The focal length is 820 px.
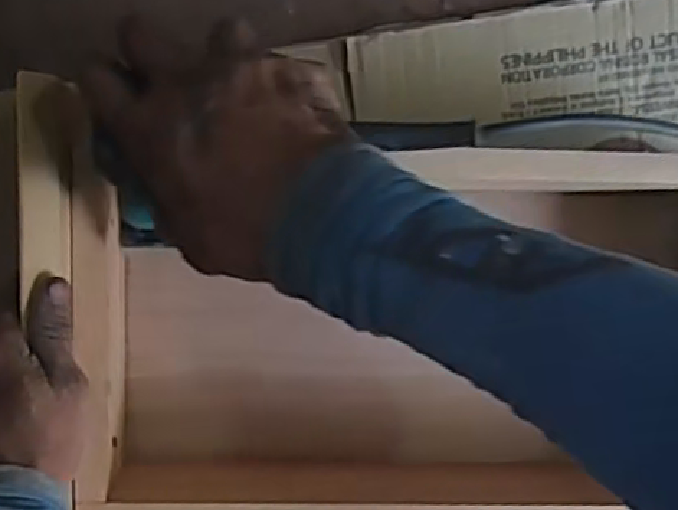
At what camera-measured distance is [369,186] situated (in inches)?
12.80

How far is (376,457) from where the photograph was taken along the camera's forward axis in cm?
64.6

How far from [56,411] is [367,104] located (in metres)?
0.36

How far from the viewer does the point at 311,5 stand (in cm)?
67.2

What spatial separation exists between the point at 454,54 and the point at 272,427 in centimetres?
32.9

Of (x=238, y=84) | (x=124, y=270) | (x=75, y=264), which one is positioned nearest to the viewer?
(x=238, y=84)

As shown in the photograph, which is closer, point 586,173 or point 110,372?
point 110,372

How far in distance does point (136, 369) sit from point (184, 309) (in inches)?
2.39

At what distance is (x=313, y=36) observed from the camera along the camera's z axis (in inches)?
26.57

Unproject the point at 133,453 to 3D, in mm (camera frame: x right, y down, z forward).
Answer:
(-159, 153, 611)

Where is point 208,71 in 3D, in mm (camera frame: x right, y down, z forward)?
(-58, -81, 365)

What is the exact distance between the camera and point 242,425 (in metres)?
0.64

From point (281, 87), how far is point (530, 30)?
0.37 m

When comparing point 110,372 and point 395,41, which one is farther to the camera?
point 395,41

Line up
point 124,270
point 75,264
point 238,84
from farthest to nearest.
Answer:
point 124,270 > point 75,264 > point 238,84

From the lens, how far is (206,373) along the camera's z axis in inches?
24.99

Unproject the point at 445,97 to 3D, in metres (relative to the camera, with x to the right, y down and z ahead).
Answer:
(0.084, -0.125, 0.674)

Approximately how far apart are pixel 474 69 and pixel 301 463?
34.1 centimetres

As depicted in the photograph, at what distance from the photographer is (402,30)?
26.51 inches

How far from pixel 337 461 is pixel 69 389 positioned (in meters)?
0.27

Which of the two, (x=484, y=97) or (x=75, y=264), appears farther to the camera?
(x=484, y=97)

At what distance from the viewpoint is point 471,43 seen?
2.201 ft

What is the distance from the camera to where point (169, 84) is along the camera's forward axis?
36.1cm
